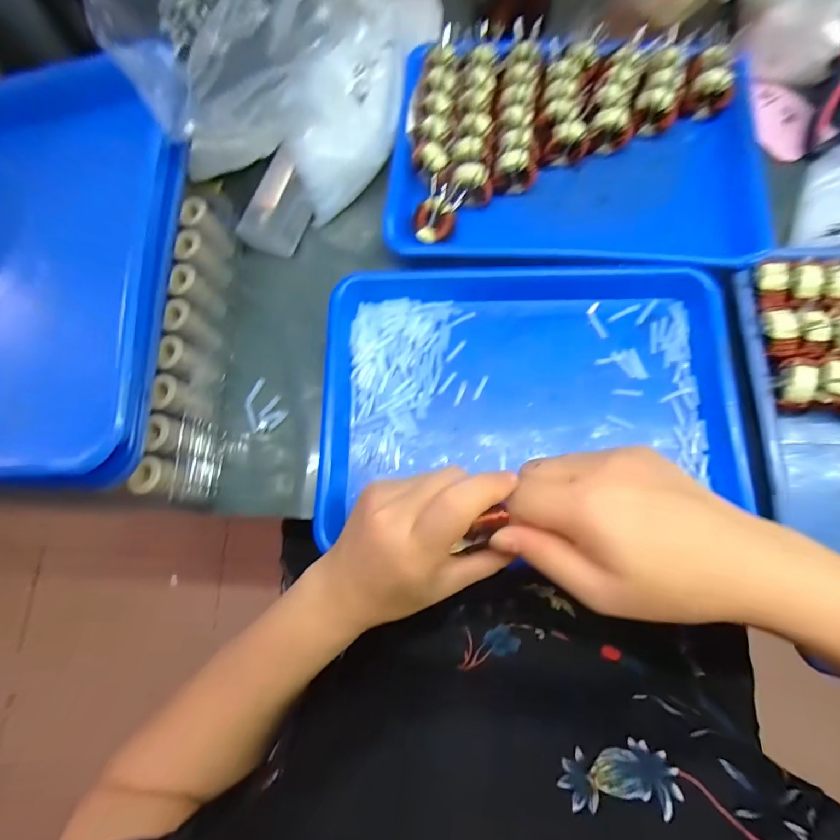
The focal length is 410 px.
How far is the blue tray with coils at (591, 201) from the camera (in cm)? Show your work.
Edges: (392, 152), (763, 162)
True size ~ 35.8 cm
Size in pixels = sqrt((763 - 392)**2 + (162 - 152)**2) = 371 px
Depth = focal length * true size / size in pixels = 410 * 35.8 / 371 = 39.6 cm
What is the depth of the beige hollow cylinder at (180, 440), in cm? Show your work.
Edges: (146, 433), (225, 445)
True size ~ 6.5 cm
Size in pixels = sqrt((225 - 146)**2 + (445 - 433)**2) = 80 px
Depth = focal length * true size / size in pixels = 410 * 6.5 / 80 = 33.3 cm
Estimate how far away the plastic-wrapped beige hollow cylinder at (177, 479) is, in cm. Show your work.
Edges: (130, 476), (217, 487)
True size ~ 7.0 cm
Size in pixels = sqrt((217 - 130)**2 + (487 - 476)**2) = 88 px
Depth = focal length * true size / size in pixels = 410 * 7.0 / 88 = 32.6 cm
